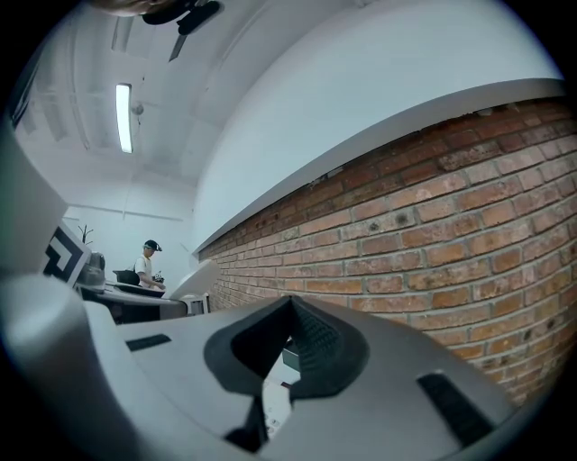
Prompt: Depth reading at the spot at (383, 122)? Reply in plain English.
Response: 255 mm.

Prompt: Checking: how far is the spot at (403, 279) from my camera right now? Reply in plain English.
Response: Approximately 303 mm.

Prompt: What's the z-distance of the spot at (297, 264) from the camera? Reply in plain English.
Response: Looks like 588 mm.

